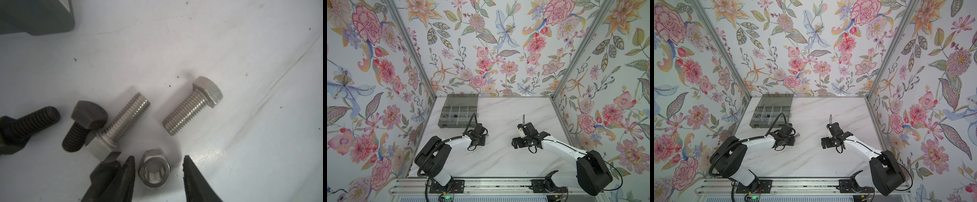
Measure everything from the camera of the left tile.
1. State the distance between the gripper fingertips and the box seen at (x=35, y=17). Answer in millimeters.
126 mm
